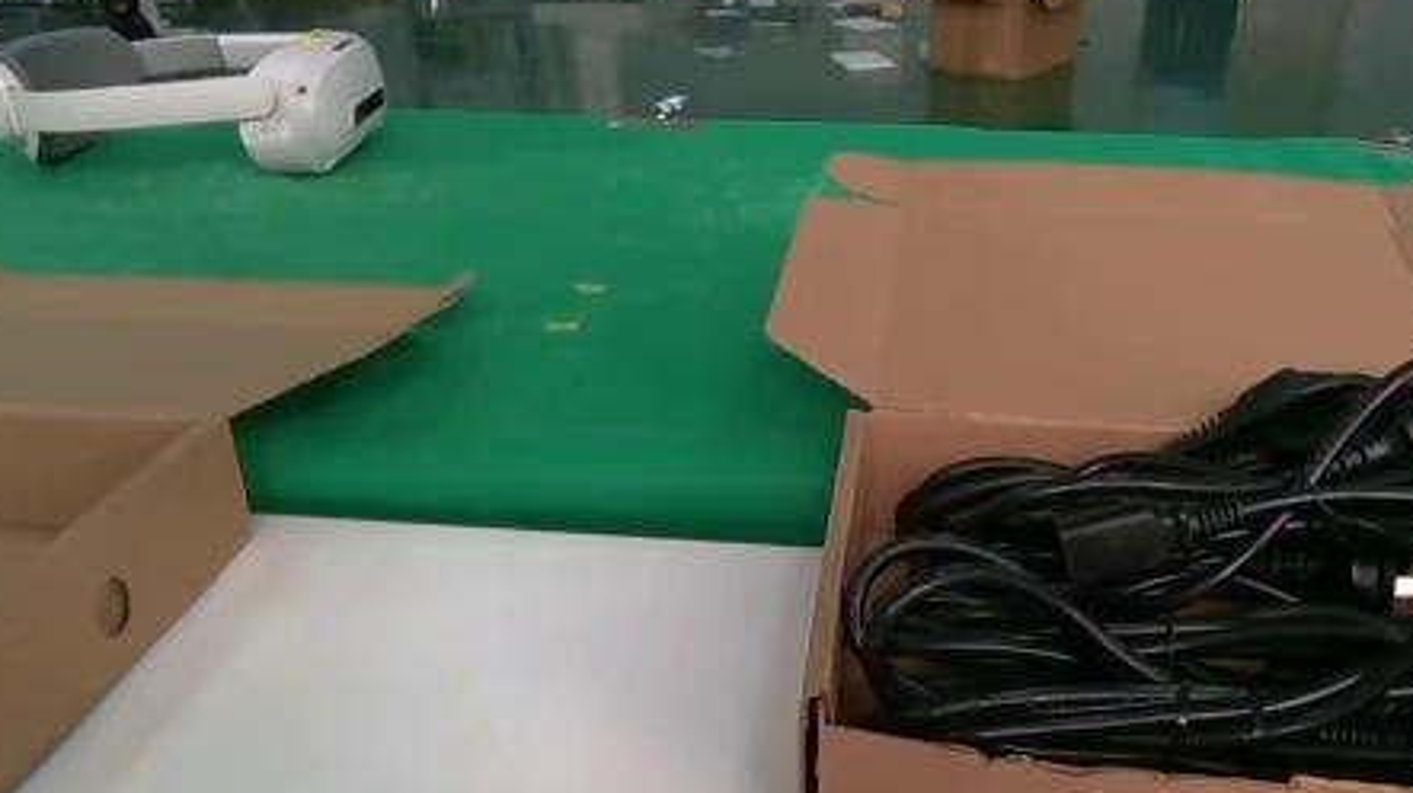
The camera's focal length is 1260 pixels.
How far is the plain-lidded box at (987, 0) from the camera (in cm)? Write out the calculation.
Actual span ≈ 49.7 cm
Opposite edges: (931, 0), (1085, 0)
Apparent span = 1085 - 931 = 154 px
Distance = focal length · actual span / apparent span = 1260 · 49.7 / 154 = 406.6 cm
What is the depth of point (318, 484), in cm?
49.4
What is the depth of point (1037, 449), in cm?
47.1
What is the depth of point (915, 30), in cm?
469.1
